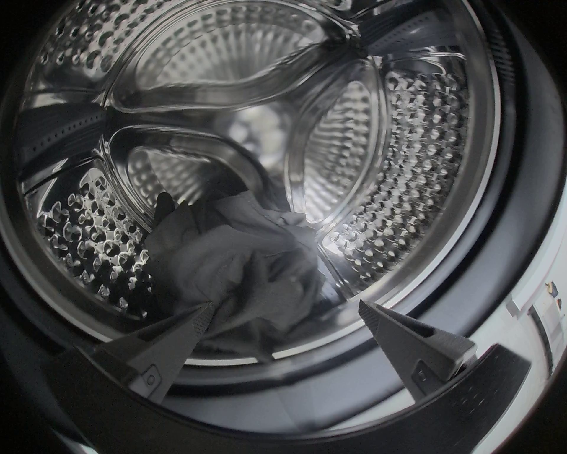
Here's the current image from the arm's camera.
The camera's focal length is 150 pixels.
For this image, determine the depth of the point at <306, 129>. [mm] About 201 millimetres from the camera.
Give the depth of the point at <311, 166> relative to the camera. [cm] The point at <311, 166> sits about 23 centimetres away.
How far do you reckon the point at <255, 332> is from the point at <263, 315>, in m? Close to 0.02 metres.
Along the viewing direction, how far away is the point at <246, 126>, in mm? Somewhere near 179 millimetres.
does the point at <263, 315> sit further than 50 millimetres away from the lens Yes.
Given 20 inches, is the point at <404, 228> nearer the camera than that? Yes.
